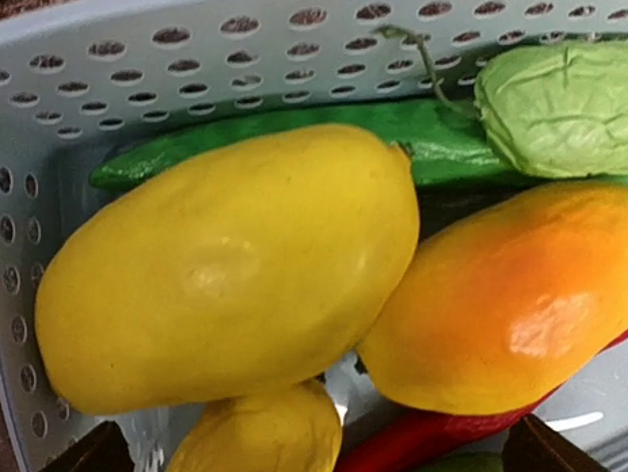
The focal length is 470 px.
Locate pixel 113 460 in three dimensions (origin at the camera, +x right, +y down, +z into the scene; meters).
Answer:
(-0.043, 0.050, 0.087)

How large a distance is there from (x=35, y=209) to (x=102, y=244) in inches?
1.95

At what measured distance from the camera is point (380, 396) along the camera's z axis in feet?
0.523

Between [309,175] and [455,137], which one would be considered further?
[455,137]

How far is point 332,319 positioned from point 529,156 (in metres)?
0.062

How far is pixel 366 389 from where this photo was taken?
0.159 m

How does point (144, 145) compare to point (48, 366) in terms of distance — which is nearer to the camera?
point (48, 366)

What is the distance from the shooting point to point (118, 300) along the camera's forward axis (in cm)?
10.0

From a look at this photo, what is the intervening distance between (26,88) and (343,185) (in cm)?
8.2

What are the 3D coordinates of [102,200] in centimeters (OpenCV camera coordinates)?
(-7.5, -1.2, 15.2)

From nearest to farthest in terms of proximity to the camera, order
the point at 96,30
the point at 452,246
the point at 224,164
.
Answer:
1. the point at 96,30
2. the point at 224,164
3. the point at 452,246

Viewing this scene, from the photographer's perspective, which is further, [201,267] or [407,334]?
[407,334]

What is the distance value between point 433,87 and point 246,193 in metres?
0.078

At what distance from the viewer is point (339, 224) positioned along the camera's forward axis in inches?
3.94

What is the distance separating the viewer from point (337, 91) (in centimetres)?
13.7

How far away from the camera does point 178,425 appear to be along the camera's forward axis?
153 millimetres

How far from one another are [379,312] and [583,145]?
6.7 cm

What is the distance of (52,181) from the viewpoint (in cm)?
14.2

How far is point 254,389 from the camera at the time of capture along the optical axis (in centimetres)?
11.0

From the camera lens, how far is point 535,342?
0.111 m

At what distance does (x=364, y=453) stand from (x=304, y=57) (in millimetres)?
124

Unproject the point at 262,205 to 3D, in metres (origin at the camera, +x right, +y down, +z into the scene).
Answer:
(-0.011, -0.006, 0.098)

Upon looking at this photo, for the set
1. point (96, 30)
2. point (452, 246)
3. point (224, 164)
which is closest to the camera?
point (96, 30)
